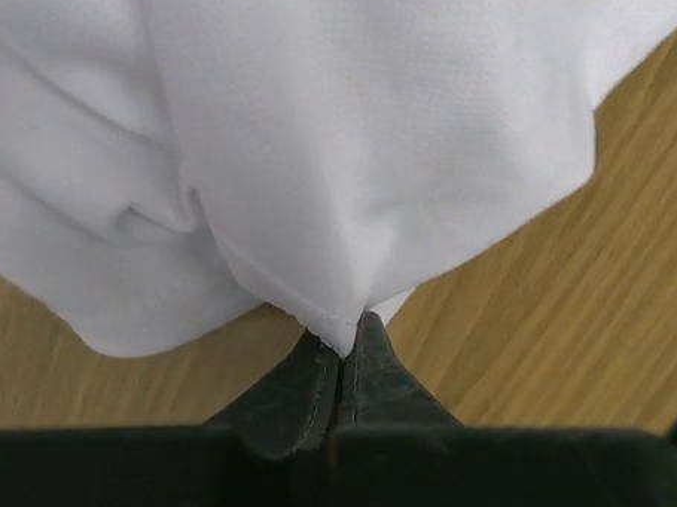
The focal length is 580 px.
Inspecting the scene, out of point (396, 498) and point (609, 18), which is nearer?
point (396, 498)

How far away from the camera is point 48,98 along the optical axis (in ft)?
0.35

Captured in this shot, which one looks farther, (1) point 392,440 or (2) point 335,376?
(2) point 335,376

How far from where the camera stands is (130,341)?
0.14 metres

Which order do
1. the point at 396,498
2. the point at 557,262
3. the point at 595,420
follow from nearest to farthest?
the point at 396,498
the point at 557,262
the point at 595,420

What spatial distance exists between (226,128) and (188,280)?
4.4 cm

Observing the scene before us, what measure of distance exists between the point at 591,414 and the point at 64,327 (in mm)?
176

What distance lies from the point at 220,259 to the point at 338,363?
0.04 metres

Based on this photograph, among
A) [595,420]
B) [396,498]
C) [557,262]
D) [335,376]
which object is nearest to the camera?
[396,498]

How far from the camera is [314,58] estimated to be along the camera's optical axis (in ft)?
0.33

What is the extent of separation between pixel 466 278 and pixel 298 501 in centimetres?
11.9

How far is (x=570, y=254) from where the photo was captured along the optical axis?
0.549 ft

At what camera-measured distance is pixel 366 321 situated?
13.1cm

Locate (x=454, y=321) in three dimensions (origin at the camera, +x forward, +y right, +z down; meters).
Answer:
(0.168, 0.034, 0.020)

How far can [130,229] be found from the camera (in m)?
0.12

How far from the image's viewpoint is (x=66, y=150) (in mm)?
112

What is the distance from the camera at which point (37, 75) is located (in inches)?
4.13

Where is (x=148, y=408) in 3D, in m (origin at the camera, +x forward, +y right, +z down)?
(0.155, -0.050, 0.041)

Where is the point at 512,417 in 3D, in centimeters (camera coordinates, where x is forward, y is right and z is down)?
(19.6, 6.0, 5.6)

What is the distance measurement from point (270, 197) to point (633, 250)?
0.12m

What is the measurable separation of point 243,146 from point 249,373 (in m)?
0.07

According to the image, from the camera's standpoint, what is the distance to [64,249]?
0.407ft

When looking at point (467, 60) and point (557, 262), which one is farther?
point (557, 262)
